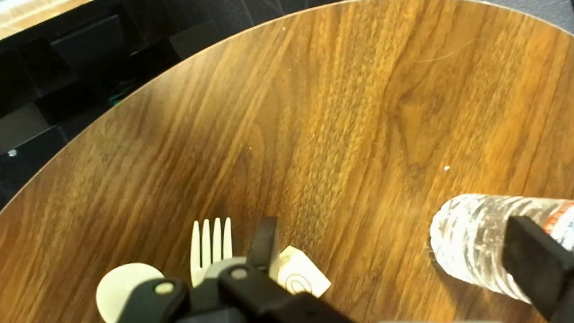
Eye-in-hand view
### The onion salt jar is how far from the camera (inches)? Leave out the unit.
No onion salt jar in this image.

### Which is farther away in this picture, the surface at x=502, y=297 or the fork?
surface at x=502, y=297

